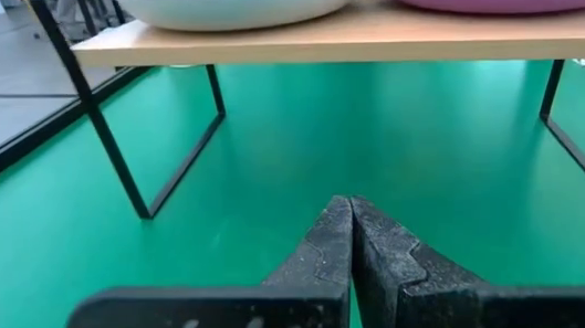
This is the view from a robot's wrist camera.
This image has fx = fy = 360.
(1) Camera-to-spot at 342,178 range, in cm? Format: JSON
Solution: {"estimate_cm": 35.1}
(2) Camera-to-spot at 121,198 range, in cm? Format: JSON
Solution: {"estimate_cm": 35.7}
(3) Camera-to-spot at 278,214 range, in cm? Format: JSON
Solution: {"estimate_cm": 31.6}
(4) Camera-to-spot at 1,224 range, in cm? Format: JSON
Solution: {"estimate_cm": 33.9}
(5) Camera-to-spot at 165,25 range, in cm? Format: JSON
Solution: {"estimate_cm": 24.6}
